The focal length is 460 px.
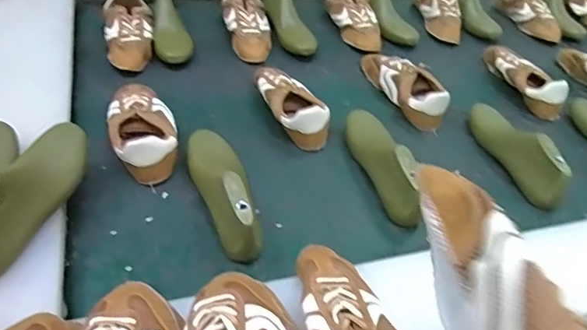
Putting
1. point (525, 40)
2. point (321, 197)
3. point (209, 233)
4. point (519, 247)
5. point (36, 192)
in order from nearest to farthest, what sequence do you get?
point (519, 247)
point (36, 192)
point (209, 233)
point (321, 197)
point (525, 40)

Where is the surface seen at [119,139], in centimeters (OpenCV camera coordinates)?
(-26.7, -3.9, 70.0)

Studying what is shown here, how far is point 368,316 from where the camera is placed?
1.631ft

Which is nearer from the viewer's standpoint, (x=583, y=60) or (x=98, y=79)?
(x=98, y=79)

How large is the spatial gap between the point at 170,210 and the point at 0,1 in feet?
2.021

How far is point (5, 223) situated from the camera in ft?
1.691

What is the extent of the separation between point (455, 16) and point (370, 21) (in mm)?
244

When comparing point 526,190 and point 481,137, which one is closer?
point 526,190

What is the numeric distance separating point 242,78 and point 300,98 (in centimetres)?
16.8

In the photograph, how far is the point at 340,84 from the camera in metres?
0.997

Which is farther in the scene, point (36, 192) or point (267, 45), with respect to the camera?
point (267, 45)

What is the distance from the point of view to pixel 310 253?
22.44 inches

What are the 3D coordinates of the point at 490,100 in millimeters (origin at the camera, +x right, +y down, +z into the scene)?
(436, -142, 1030)

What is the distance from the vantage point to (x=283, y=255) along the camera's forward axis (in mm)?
663

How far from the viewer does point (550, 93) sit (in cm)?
95.4

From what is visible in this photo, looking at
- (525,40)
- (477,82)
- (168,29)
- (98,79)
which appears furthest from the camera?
(525,40)

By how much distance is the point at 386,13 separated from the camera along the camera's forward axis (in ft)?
3.717

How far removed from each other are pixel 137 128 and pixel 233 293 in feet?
1.250

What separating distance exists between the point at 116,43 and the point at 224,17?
0.831ft

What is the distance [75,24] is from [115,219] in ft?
1.772

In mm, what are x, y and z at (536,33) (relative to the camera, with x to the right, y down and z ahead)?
(652, -354, 1253)

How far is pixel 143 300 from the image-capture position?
467 millimetres

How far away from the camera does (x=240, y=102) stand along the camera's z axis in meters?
0.887
